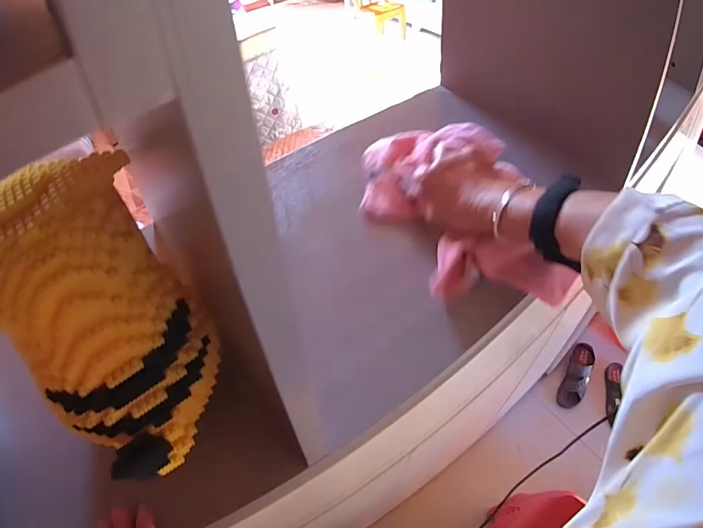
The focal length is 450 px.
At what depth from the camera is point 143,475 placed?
26.1 cm

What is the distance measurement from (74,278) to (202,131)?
0.177m

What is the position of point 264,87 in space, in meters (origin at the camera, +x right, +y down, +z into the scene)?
(-0.415, -0.859, 2.017)

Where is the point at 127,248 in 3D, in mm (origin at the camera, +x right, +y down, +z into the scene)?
(-137, -7, 250)

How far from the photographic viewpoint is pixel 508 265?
16.72 inches

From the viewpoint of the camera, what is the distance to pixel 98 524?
0.889ft

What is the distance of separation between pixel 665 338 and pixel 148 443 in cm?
32.7

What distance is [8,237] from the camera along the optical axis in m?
0.197

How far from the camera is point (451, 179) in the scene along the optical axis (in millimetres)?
425

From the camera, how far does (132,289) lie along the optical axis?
0.833ft

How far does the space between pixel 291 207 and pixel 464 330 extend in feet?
0.805

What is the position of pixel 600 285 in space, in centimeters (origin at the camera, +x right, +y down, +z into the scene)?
(19.0, 2.1, 30.1)

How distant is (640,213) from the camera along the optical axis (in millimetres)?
261

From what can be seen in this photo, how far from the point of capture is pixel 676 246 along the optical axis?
23.2cm

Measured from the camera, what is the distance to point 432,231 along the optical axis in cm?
47.1
